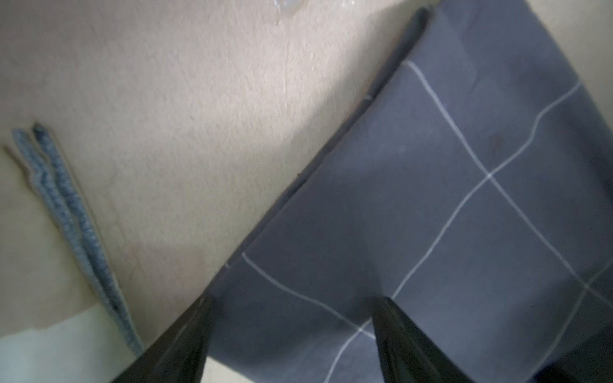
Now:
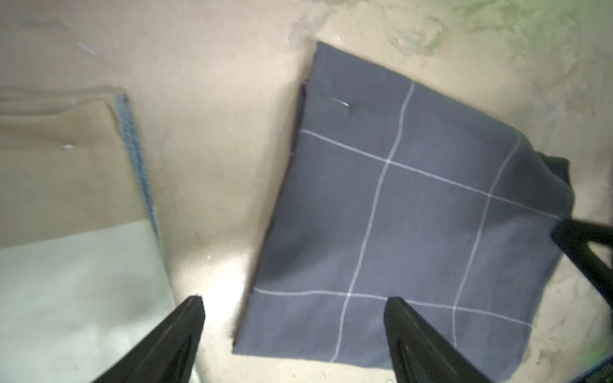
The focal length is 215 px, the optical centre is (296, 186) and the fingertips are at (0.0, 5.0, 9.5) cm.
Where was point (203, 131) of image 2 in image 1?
[167, 161]
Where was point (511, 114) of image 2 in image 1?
out of view
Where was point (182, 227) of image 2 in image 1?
[156, 293]
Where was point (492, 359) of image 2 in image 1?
out of view
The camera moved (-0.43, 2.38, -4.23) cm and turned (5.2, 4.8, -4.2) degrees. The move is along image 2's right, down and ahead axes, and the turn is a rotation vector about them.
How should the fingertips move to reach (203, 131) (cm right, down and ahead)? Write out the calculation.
Same point in image 1: (167, 161)
Lens distortion: small
Corrected for the turn = (167, 161) rotated by (-5.2, -4.8, 4.2) degrees = (144, 169)
Shift in x = 144 - 203 = -59 px
Pixels from centre = 144 - 296 = -152 px
Depth = (focal length * move right - pixels from centre * move ahead) / shift = (215 * (-0.43) - (-152) * (-4.23)) / (-59) = (-92.45 - 642.96) / (-59) = -735.41 / (-59) = 12.5 cm
Right of the camera ≈ -5.4 cm
Down from the camera ≈ -3.0 cm
Offset = (right, down, depth) - fingertips = (-5.4, -3.0, 12.5) - (0.0, 5.0, 9.5) = (-5.4, -8.0, 3.0) cm
Is that point where the fingertips would close? no
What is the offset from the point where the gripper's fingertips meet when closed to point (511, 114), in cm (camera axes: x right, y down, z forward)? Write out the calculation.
Same point in image 1: out of view, so can't triangulate
Estimated depth ≈ 17.7 cm
Right of the camera ≈ 17.8 cm
Down from the camera ≈ -5.5 cm
Offset = (right, down, depth) - fingertips = (17.8, -5.5, 17.7) - (0.0, 5.0, 9.5) = (17.8, -10.5, 8.2) cm
Is that point where the fingertips would close? no
